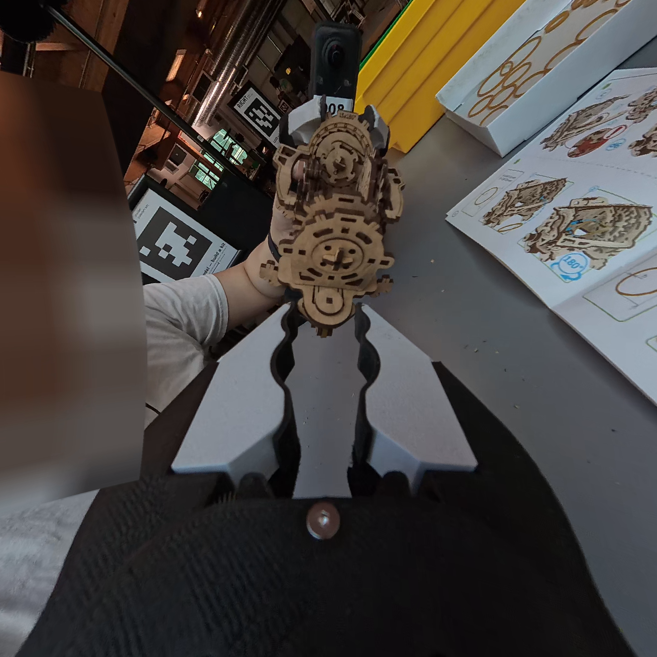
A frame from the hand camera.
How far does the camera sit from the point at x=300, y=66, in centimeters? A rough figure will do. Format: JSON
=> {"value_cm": 474}
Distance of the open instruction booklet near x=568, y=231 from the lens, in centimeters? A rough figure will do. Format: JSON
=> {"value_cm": 15}
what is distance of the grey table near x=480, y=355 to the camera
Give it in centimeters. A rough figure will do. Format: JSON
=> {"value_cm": 17}
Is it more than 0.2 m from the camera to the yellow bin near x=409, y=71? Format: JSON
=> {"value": true}
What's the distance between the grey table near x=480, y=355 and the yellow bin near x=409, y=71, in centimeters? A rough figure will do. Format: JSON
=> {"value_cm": 39}
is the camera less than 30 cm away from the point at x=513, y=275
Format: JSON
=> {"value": true}
